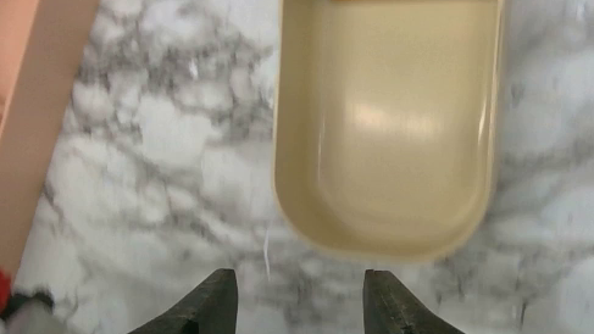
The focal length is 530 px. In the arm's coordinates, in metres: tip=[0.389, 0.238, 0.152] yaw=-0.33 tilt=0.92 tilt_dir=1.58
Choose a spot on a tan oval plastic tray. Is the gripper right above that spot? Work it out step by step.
Tan oval plastic tray: pixel (388, 59)
Where the gripper would land: (404, 244)
Gap right in the picture ≈ -0.013 m
Gap up in the picture ≈ 0.093 m
Picture right, in the arm's axes = (cos(yaw), sin(yaw)) = (cos(-0.33), sin(-0.33)) = (0.946, -0.324)
Picture up, in the arm's axes = (-sin(yaw), cos(yaw)) = (0.324, 0.946)
Move = gap right · picture right + gap up · picture up = -0.013 · (0.946, -0.324) + 0.093 · (0.324, 0.946) = (0.018, 0.092) m
New position = tip + move = (0.389, 0.238) + (0.018, 0.092) = (0.407, 0.330) m
Length of the move = √(0.018² + 0.092²) = 0.094 m
Lined up (within 0.02 m)? 0.094 ≥ 0.02, so no
